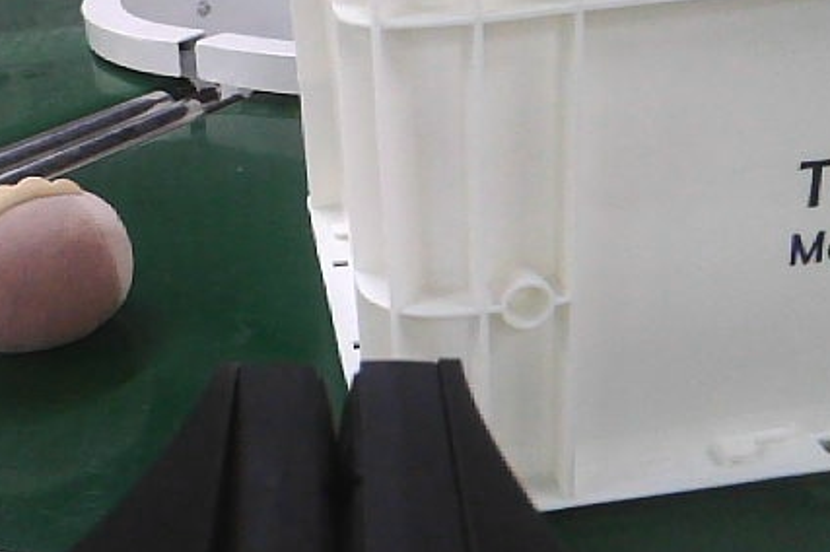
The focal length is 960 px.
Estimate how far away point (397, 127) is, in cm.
26.4
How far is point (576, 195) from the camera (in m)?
0.262
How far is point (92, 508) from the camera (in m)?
0.340
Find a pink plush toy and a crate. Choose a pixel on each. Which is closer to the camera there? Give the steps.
Pink plush toy: at (30, 267), depth ≈ 40.8 cm
Crate: at (603, 8), depth ≈ 24.5 cm
Compare the depths: 24.5 < 40.8
Answer: crate
